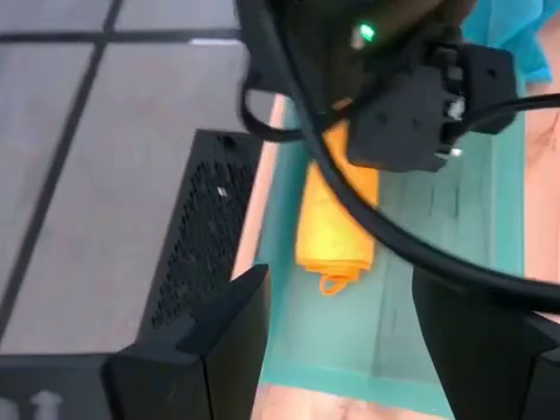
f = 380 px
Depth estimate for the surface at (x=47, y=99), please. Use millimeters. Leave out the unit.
1692
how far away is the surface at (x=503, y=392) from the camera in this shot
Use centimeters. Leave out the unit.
6.2
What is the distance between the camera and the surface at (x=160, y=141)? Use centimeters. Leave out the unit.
145.0
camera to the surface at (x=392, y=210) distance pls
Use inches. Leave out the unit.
13.1
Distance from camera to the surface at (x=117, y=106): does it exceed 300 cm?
No.
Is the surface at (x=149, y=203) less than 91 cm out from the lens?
No.
